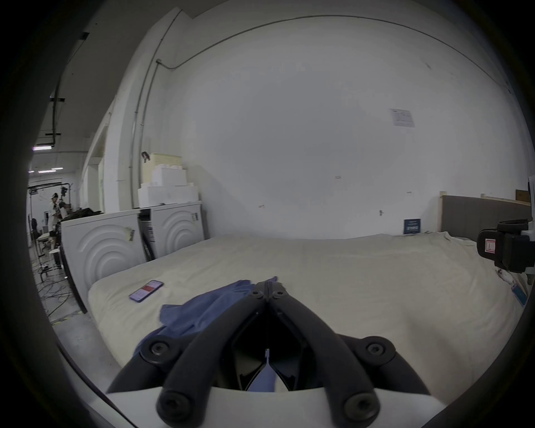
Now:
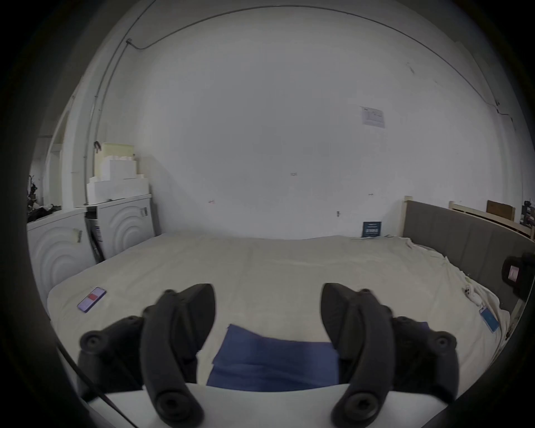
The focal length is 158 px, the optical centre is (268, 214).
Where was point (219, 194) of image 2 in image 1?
[269, 199]
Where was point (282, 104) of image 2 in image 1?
[320, 113]
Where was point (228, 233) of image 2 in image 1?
[278, 236]
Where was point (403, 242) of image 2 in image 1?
[442, 235]
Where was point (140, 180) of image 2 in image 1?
[190, 187]
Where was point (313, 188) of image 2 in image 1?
[356, 189]
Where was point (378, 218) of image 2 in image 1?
[417, 215]
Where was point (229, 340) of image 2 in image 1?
hidden
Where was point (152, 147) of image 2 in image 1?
[199, 158]
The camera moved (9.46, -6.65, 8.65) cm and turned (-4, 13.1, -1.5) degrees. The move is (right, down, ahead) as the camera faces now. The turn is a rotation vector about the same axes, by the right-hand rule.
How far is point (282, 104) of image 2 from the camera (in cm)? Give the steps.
Match in image 1: (320, 113)
Lens distortion: too large to triangulate
Estimated depth ≈ 98.9 cm
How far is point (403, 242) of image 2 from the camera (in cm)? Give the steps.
Match in image 1: (442, 235)
Lens distortion: too large to triangulate
Estimated depth ≈ 81.6 cm
